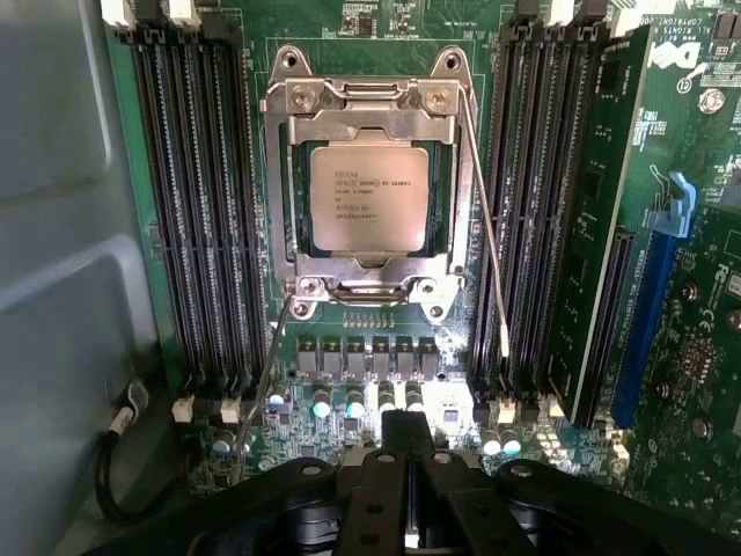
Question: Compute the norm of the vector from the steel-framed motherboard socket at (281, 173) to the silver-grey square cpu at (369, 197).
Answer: I get 3.4 centimeters.

